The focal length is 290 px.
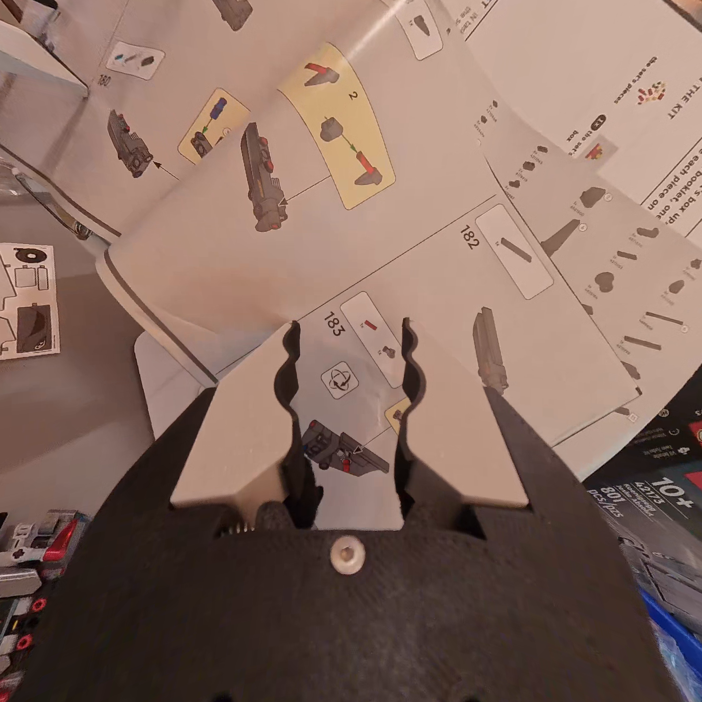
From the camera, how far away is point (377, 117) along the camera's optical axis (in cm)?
13.7

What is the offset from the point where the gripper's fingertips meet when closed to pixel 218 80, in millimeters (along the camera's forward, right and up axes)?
(3, -70, 128)

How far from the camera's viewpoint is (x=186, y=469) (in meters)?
0.067

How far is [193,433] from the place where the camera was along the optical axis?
0.076 metres

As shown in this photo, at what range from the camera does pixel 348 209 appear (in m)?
0.139

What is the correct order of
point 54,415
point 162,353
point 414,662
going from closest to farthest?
1. point 414,662
2. point 54,415
3. point 162,353

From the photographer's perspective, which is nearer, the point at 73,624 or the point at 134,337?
the point at 73,624

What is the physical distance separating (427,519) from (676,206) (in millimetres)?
213

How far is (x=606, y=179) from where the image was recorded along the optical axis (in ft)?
0.519

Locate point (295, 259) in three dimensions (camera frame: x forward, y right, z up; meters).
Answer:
(0.135, -0.025, 0.042)

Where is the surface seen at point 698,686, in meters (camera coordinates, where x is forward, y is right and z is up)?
(0.265, 0.312, -0.301)

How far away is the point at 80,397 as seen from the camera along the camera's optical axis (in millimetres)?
275

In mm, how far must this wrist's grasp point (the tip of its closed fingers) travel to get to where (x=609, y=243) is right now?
145

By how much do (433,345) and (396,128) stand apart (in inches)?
4.25

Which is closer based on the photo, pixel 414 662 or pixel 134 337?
pixel 414 662

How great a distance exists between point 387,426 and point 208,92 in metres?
0.199

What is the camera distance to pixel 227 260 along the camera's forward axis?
5.02 inches

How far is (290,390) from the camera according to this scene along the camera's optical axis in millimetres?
105

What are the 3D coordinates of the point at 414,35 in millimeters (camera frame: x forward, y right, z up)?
(138, 30, 148)

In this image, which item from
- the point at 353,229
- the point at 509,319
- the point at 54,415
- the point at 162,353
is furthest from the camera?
the point at 162,353

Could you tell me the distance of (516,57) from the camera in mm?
162

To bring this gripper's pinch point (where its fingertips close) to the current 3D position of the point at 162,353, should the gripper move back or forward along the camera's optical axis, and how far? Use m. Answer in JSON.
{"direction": "forward", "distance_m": 0.170}

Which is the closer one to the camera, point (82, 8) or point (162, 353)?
point (82, 8)

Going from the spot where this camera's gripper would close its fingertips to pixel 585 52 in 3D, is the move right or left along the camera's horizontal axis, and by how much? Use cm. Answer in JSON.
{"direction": "right", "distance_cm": 12.6}

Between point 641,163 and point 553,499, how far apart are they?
0.196 m

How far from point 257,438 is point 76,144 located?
8.32 inches

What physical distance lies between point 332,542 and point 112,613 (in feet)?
0.114
